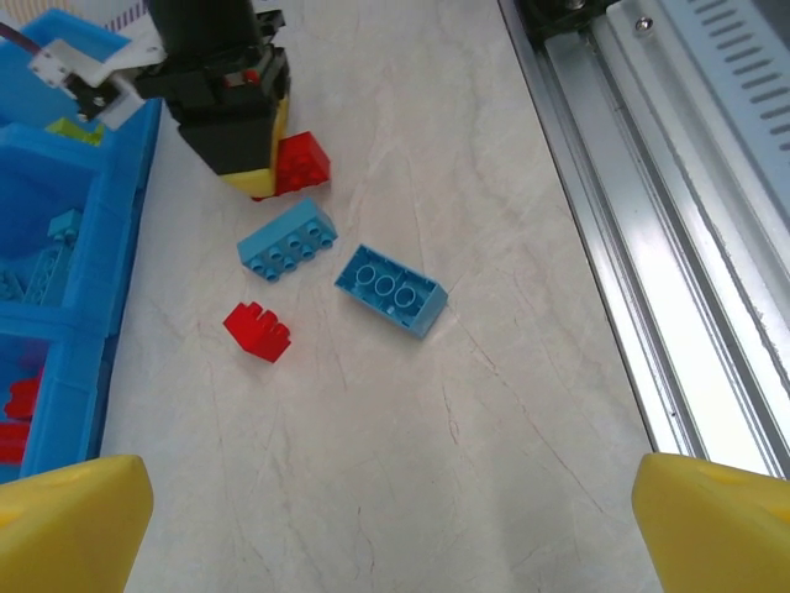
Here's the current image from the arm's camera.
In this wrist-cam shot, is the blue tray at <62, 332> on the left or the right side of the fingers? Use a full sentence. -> To line up with the blue tray at <62, 332>, the gripper must shift left.
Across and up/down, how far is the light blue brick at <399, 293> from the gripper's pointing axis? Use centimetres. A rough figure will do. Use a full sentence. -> To line the gripper up with the light blue brick at <399, 293> in its own frame, it should move 1 centimetre right and 5 centimetres down.
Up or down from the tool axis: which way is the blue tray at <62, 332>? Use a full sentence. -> For pointing at the blue tray at <62, 332>, the required vertical shift in the end effector's frame is down.
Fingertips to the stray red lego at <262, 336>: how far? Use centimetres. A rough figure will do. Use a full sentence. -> Distance from the claw tips to the stray red lego at <262, 336> is estimated at 23 centimetres.
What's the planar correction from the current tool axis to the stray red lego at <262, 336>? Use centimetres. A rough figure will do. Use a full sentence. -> Aligning the claw with the stray red lego at <262, 336> in the gripper's frame takes 8 centimetres left and 8 centimetres down.
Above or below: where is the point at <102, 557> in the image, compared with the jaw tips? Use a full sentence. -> The point at <102, 557> appears below the jaw tips in the image.
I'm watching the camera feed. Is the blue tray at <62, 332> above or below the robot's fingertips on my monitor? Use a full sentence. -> The blue tray at <62, 332> appears above the robot's fingertips in the photo.
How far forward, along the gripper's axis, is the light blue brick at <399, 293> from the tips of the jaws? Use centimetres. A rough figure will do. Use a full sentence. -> Ignoring sideways offset, the light blue brick at <399, 293> is ahead of the fingertips along the gripper's pointing direction by 19 centimetres.
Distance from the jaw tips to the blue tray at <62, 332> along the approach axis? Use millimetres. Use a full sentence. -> In the pointing direction, the distance still to close between the jaws and the blue tray at <62, 332> is 234 millimetres.
